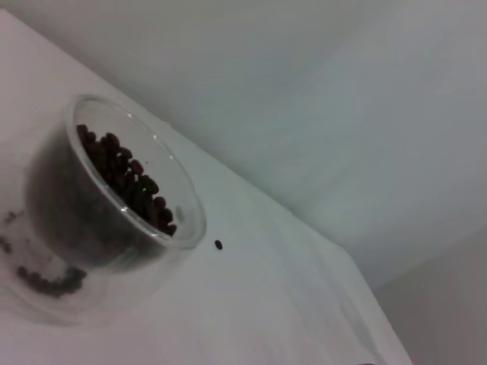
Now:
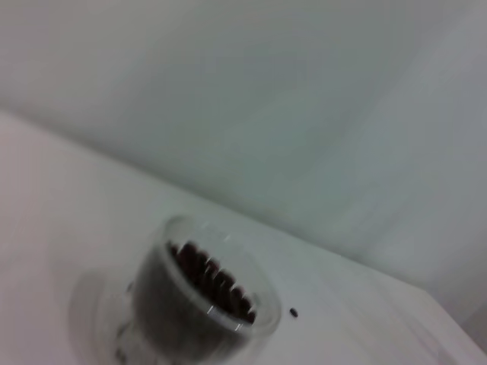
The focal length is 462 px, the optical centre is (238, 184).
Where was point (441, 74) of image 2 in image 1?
[418, 30]
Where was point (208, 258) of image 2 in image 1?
[130, 159]
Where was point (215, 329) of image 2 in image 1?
[123, 232]
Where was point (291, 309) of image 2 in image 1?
[216, 241]
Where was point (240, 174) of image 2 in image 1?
[189, 92]
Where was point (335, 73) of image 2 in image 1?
out of view
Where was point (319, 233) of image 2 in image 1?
[259, 175]
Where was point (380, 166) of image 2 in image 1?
[334, 117]
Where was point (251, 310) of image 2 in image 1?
[172, 223]
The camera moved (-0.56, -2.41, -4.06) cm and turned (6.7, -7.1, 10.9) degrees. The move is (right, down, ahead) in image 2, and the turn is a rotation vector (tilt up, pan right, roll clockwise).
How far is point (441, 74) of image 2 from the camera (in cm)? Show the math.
Match in image 1: (418, 30)
Lens distortion: small
Without the rotation = (418, 30) rotated by (-6.7, 7.1, -10.9) degrees = (451, 45)
Shift in y = 45 − 74 = -29 px
Pixels from centre = 45 − 184 = -139 px
Depth = (focal length × move down − pixels from centre × move ahead) ÷ shift = (462 × (-2.41) − (-139) × (-4.06)) ÷ (-29) = (-1113.42 − 564.34) ÷ (-29) = -1677.76 ÷ (-29) = 57.9 cm
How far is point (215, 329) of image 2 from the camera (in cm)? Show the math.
Match in image 1: (123, 232)
Lens distortion: small
Without the rotation = (123, 232) rotated by (-6.7, 7.1, -10.9) degrees = (196, 301)
Shift in y = 301 − 329 = -28 px
Pixels from centre = 301 − 184 = 117 px
Depth = (focal length × move down − pixels from centre × move ahead) ÷ shift = (462 × (-2.41) − 117 × (-4.06)) ÷ (-28) = (-1113.42 − (-475.02)) ÷ (-28) = -638.4 ÷ (-28) = 22.8 cm
